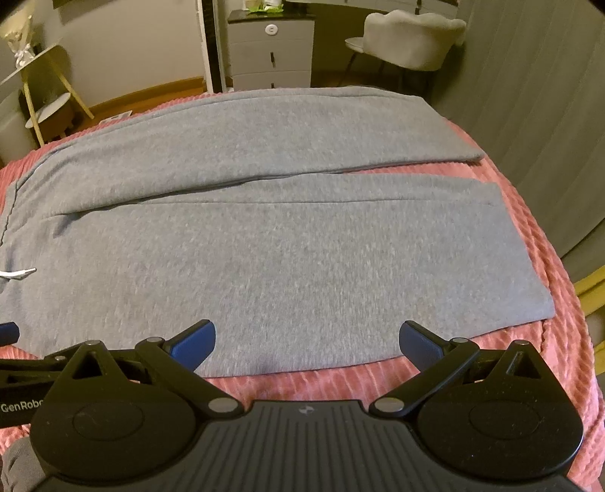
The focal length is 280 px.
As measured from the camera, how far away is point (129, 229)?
32.0 centimetres

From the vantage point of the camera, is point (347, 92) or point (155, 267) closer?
point (155, 267)

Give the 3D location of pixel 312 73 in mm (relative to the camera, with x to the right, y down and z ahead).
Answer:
(28, -1032, 1345)

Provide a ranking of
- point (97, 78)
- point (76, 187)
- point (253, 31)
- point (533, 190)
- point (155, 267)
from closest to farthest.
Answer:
point (155, 267), point (76, 187), point (533, 190), point (253, 31), point (97, 78)

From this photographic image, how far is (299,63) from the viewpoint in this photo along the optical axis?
119.7cm

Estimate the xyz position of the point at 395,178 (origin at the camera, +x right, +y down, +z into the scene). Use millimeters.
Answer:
(130, -118, 396)

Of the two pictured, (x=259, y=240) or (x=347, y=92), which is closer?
(x=259, y=240)

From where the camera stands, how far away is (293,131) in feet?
1.470

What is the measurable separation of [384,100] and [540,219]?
77.7 centimetres

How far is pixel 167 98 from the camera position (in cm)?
151.8

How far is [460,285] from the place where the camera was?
1.026 feet

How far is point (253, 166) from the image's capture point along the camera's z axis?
1.246 feet

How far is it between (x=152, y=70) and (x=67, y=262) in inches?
70.80

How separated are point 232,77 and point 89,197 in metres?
1.223

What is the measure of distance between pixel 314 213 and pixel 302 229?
29 millimetres

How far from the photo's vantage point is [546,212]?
0.761 m

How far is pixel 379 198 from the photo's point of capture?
0.376m
